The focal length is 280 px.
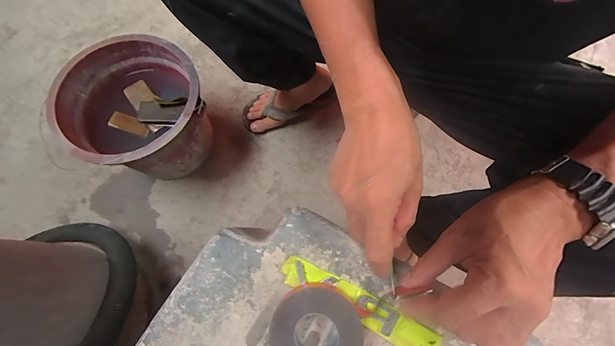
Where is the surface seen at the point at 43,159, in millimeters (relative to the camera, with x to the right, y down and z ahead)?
(-632, -33, 679)

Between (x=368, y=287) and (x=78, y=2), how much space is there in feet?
3.597

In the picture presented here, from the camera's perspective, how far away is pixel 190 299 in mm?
260

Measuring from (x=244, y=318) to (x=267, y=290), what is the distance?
0.109 feet

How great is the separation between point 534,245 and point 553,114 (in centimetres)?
17.5

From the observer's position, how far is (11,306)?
0.336 metres

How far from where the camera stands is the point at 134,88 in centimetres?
61.2

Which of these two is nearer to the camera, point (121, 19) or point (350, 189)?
point (350, 189)

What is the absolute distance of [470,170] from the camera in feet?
2.348

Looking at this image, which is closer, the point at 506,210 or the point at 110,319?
the point at 506,210

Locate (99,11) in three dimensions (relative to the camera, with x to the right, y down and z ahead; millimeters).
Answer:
(-603, -466, 822)

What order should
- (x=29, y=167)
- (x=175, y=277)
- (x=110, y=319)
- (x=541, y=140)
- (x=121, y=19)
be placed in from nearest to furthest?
(x=541, y=140)
(x=110, y=319)
(x=175, y=277)
(x=29, y=167)
(x=121, y=19)

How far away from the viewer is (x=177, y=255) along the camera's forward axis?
63.7 centimetres

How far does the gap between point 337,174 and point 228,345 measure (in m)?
0.188

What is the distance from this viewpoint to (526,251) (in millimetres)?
198

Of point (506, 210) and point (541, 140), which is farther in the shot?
point (541, 140)

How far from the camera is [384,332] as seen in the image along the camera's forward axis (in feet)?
0.866

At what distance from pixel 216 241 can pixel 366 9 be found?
26.0 centimetres

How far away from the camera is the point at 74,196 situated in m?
0.671

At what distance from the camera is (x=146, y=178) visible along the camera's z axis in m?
0.697

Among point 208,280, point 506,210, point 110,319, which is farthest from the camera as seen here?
point 110,319

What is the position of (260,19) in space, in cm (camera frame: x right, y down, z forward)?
(-5.9, -19.0, 35.0)

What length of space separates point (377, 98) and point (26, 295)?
0.485 m
